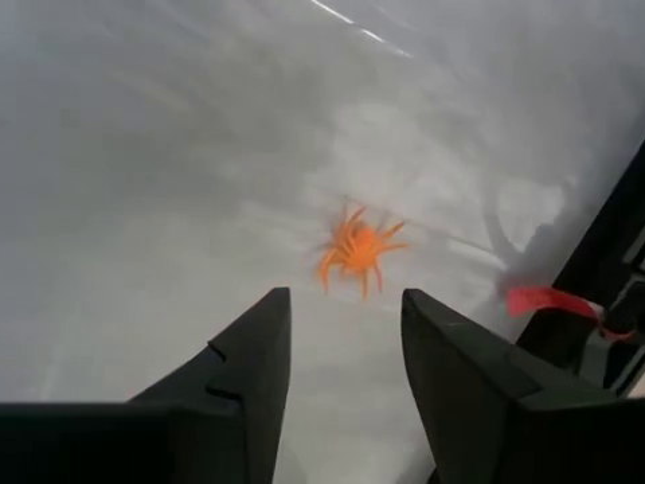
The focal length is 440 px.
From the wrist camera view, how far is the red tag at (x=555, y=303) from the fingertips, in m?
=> The gap is 0.121 m.
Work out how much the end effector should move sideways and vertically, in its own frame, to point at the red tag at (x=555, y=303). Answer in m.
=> Shift 0.093 m right and 0.035 m down.
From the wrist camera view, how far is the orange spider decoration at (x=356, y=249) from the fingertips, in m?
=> The gap is 0.046 m.
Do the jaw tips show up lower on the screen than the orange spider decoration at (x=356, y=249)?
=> Yes.
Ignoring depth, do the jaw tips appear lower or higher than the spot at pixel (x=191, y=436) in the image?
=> The jaw tips are higher in the image.
